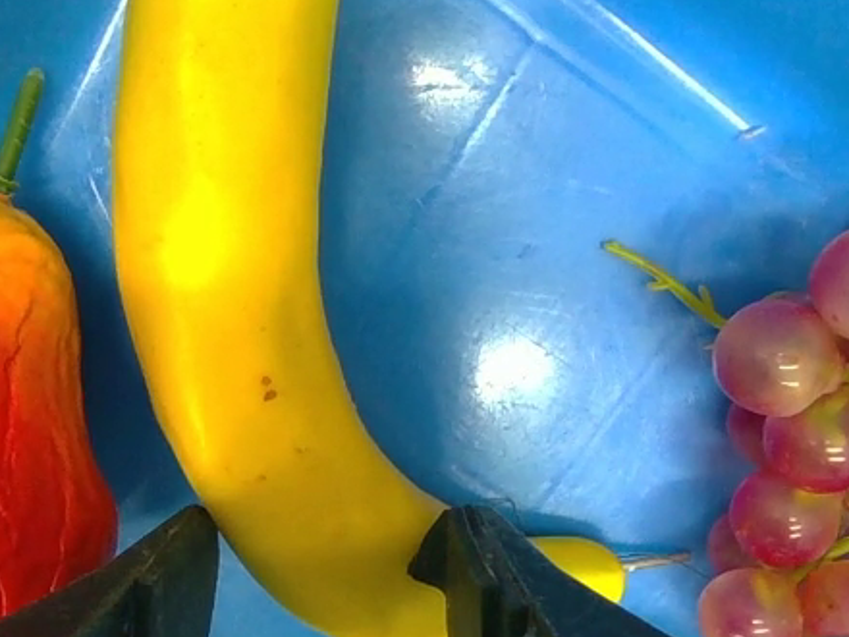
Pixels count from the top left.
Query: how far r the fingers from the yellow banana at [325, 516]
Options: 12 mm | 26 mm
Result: 12 mm
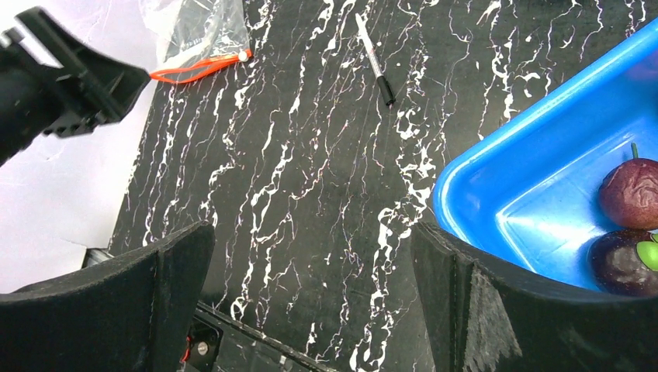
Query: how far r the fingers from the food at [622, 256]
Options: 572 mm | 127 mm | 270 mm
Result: 270 mm
